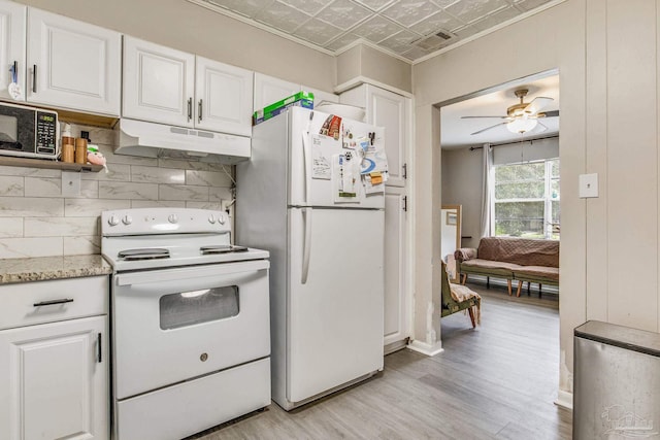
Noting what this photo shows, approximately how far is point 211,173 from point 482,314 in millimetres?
3486

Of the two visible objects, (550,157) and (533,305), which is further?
(550,157)

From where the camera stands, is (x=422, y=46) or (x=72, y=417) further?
(x=422, y=46)

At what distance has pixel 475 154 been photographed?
6887 mm

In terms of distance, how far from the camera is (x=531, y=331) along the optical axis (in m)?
3.57

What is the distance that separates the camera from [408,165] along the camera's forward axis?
302 cm

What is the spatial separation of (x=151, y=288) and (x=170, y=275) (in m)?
0.10

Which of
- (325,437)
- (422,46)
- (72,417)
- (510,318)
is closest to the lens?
(72,417)

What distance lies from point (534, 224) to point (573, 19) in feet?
15.4

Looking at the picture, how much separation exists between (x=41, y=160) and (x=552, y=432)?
2908 millimetres

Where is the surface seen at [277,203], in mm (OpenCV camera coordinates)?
(-309, -98, 2102)

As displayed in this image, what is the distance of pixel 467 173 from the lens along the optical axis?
705 centimetres

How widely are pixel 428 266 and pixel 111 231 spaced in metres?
2.27

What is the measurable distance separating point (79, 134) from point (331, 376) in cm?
202

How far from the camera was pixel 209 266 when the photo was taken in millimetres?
1800

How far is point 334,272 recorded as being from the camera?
217cm

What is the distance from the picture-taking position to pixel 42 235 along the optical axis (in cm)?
189

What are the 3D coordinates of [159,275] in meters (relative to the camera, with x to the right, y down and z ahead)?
(-0.79, 0.26, 1.65)

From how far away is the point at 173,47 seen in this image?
220 cm

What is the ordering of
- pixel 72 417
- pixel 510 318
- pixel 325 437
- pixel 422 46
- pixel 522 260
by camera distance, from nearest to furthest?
pixel 72 417
pixel 325 437
pixel 422 46
pixel 510 318
pixel 522 260

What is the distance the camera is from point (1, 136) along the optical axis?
5.14 feet

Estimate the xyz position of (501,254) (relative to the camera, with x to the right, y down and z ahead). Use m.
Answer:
(2.90, 0.58, 5.99)

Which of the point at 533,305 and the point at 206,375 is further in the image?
the point at 533,305
